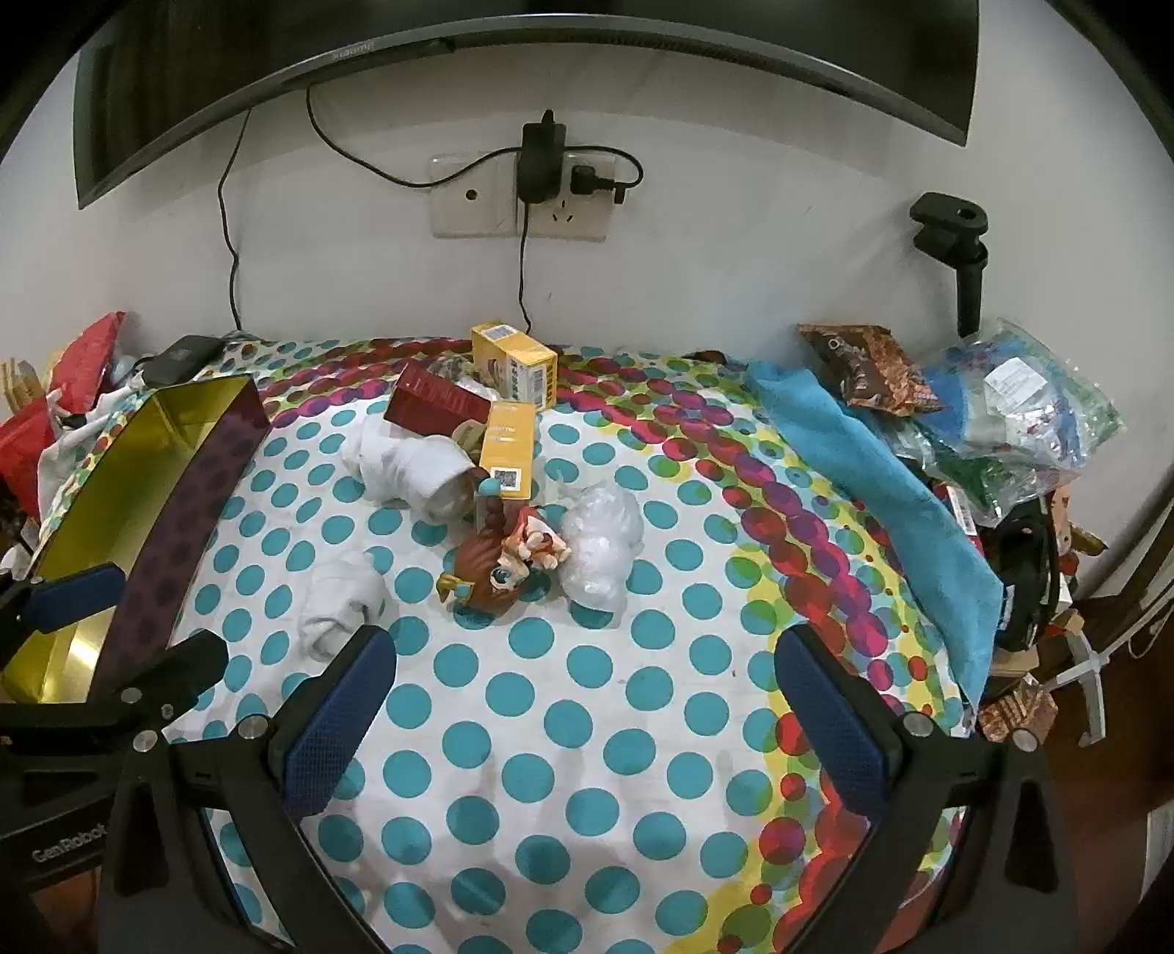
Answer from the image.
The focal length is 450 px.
Which half of the picture (right or left) would you mask so that the part of the larger white cloth at (397, 465) disappears? left
Which half of a non-mirrored copy of this photo contains the part of the larger white cloth at (397, 465), right or left? left
